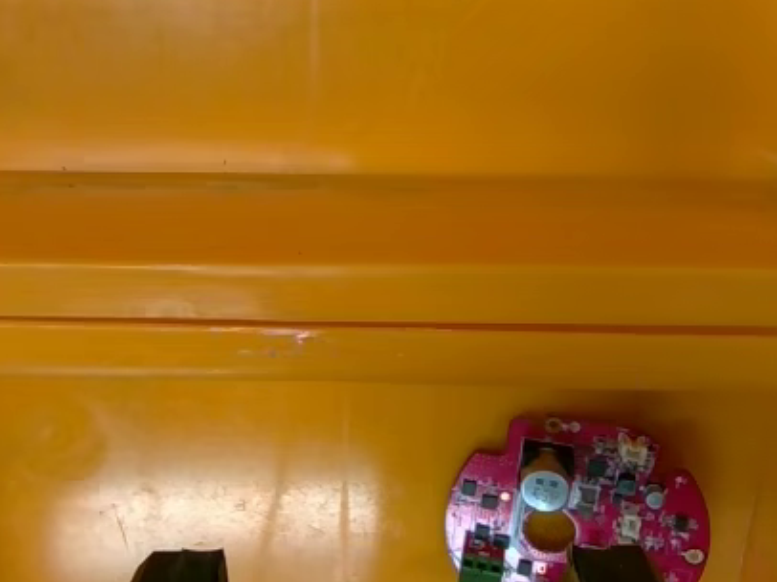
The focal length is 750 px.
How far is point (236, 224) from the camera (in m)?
0.203
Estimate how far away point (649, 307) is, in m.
0.179
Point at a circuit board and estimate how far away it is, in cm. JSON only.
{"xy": [511, 527], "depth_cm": 26.6}
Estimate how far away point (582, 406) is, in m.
0.256
